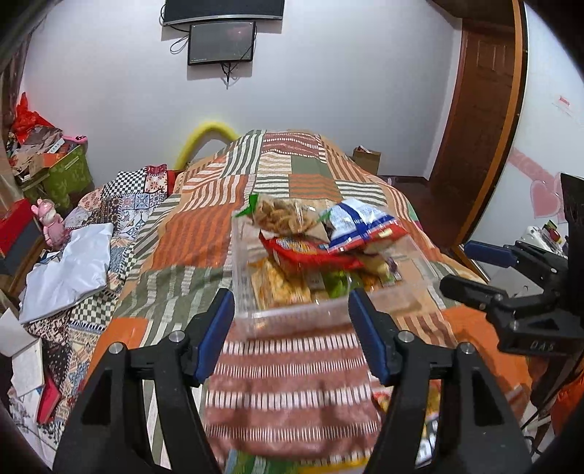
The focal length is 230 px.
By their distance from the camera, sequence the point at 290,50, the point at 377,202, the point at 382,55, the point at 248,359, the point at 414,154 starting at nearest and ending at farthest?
the point at 248,359 < the point at 377,202 < the point at 290,50 < the point at 382,55 < the point at 414,154

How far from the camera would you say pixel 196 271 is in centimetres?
33.2

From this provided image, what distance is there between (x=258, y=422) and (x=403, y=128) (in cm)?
217.2

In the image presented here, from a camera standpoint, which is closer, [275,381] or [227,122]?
[275,381]

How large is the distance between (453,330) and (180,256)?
17.47 inches

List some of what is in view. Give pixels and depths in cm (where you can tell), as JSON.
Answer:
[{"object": "clear plastic bin", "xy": [292, 317]}, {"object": "patchwork bedspread", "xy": [204, 233], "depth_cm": 37.6}, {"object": "blue-and-white packet", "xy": [359, 226], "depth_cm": 25.7}, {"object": "red packet", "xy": [302, 252], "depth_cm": 24.7}]

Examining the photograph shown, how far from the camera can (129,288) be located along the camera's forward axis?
0.343 m

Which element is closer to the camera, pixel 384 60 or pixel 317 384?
pixel 317 384

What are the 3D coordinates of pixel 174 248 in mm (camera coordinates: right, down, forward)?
(-214, 23, 366)

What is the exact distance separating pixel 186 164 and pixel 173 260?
50.81 inches

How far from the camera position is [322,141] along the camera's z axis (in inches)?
29.68

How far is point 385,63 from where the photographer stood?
1250 millimetres

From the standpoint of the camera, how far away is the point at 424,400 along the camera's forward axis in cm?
4.2

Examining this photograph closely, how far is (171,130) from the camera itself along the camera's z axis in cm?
121.2

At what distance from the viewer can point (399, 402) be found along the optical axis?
0.043m

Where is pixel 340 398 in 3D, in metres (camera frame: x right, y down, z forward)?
(0.049, 0.168, 0.183)

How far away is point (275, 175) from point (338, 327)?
1.254 ft

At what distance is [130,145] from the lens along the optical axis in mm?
1153
